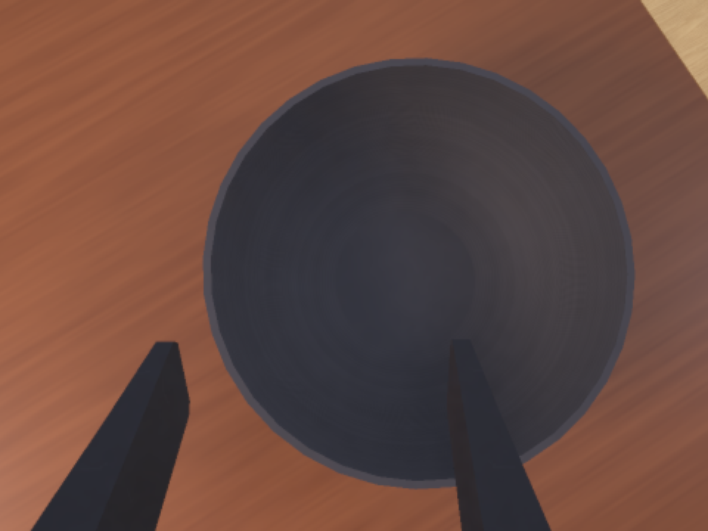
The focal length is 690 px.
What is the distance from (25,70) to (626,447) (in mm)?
337

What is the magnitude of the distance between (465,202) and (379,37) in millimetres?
93

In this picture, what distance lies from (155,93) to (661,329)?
10.55 inches

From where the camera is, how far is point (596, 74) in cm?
34.2

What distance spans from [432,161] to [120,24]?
0.167m

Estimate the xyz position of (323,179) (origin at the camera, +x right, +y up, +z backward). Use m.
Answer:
(-0.014, 0.039, -0.314)

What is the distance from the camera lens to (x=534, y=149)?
0.963 feet

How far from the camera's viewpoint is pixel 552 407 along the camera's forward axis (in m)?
0.274

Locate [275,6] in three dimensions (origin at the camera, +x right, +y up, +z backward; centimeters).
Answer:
(-3.9, 12.8, -34.2)

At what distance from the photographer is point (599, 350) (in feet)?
0.887

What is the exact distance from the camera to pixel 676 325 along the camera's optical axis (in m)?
0.329

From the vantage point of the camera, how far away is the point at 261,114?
1.101ft

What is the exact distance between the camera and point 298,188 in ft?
1.011

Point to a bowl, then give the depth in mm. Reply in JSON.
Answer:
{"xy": [413, 263], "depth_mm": 325}

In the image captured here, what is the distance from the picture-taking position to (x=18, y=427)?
0.317m
